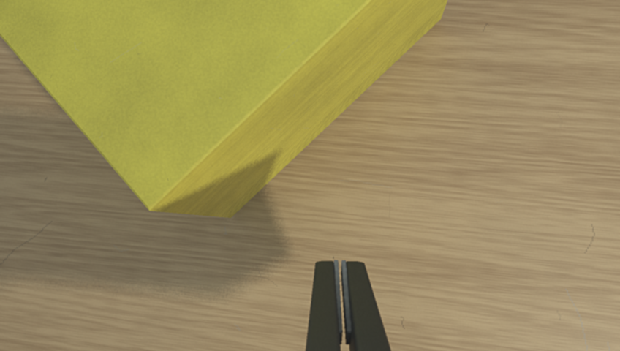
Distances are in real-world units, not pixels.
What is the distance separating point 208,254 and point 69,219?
0.080 m

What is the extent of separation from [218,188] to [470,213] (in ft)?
0.403

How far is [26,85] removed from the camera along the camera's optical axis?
0.265 metres

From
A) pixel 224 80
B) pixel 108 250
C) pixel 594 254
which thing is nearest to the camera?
pixel 224 80

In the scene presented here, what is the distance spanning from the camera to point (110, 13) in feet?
0.524

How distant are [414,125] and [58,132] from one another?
192 millimetres

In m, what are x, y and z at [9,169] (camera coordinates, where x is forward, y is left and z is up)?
(0.261, 0.166, 0.003)

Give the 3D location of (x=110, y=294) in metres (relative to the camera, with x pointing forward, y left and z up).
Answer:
(0.246, 0.104, -0.062)

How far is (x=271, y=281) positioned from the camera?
0.237 m

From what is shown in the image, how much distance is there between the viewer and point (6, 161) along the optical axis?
26.1cm

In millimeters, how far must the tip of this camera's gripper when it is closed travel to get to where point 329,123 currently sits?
116

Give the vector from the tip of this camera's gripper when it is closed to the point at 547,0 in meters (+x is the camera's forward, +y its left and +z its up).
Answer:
(0.099, -0.110, 0.114)

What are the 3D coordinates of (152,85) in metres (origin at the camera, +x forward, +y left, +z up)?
(0.155, 0.052, 0.030)

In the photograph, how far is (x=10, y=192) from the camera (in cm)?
25.9

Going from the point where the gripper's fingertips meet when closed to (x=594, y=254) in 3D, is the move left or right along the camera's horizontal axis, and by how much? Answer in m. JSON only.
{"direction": "right", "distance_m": 0.125}

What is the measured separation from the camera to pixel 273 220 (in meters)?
0.240

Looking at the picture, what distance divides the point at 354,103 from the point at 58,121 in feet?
0.533

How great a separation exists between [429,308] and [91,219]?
18.1 cm

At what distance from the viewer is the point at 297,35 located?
151 millimetres

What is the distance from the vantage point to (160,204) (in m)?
0.154

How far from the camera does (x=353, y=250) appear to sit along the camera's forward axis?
23.4 centimetres

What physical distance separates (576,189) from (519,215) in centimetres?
2.9

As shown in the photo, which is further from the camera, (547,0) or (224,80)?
(547,0)

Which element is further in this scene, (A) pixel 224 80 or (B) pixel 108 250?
(B) pixel 108 250

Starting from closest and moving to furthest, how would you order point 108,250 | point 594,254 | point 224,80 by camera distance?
point 224,80 → point 594,254 → point 108,250
